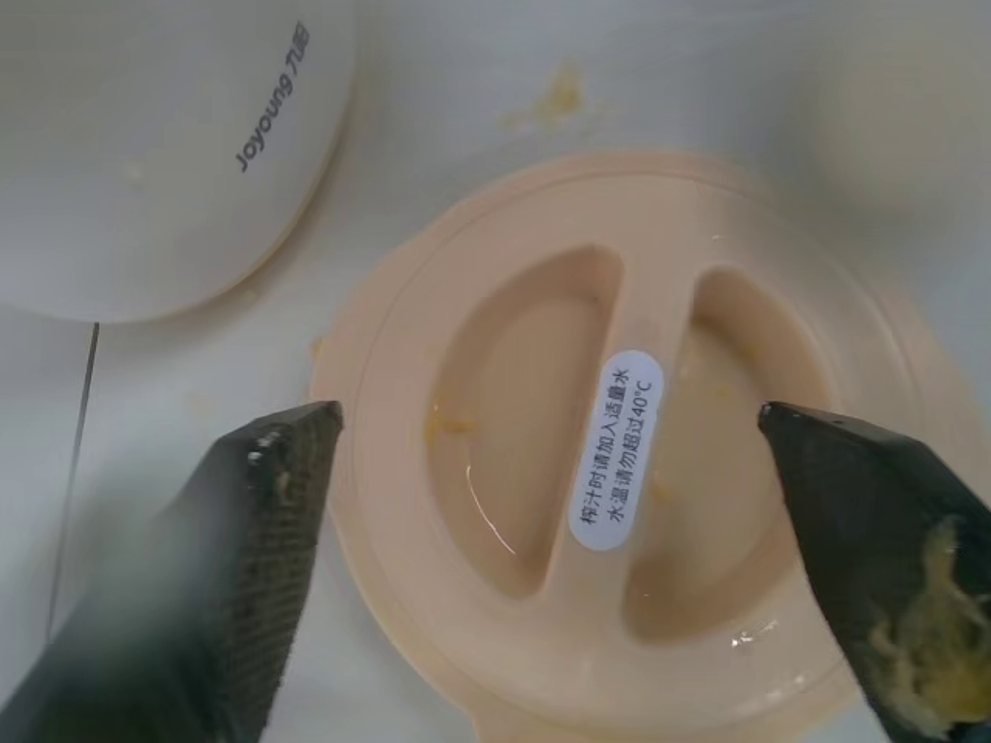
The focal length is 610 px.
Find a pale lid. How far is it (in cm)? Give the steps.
Location: (634, 451)
Edges: (448, 694), (803, 236)
Apparent span = sqrt((803 - 448)^2 + (694 - 236)^2) = 579 px
Real span: about 12.0 cm
Depth = focal length * real span / apparent span = 610 * 12.0 / 579 = 12.6 cm
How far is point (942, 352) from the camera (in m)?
0.122
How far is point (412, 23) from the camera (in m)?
0.170
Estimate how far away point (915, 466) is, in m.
0.070
